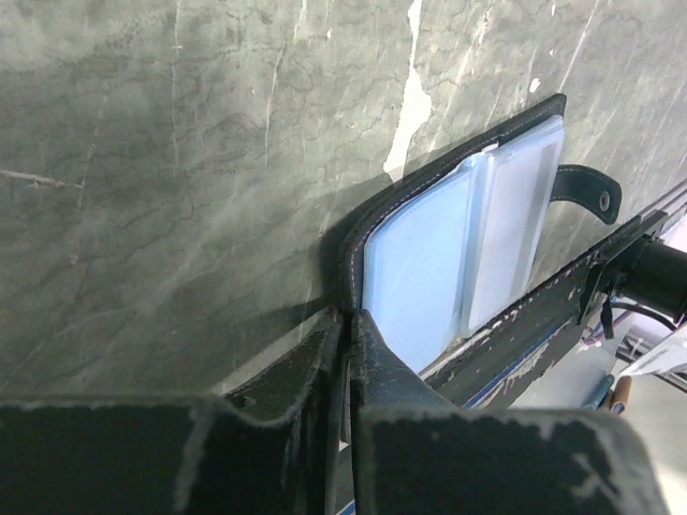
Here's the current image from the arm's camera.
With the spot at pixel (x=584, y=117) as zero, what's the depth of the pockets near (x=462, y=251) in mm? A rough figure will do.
about -53 millimetres
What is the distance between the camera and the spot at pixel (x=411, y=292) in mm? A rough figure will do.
about 177 millimetres
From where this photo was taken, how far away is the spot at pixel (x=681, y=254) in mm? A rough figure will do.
about 412 millimetres
